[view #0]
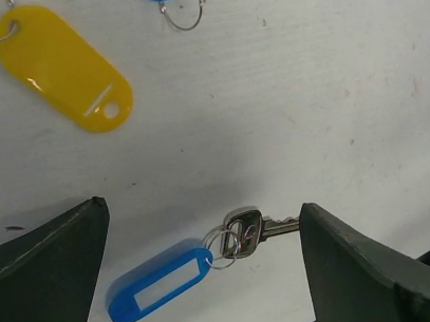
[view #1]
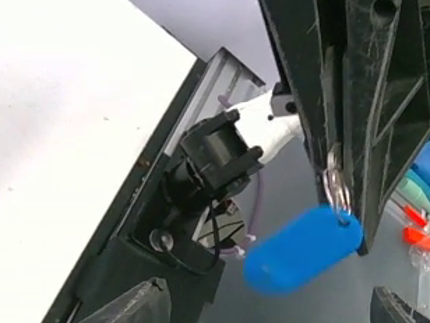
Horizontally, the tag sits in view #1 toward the right.
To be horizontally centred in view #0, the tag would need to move right.
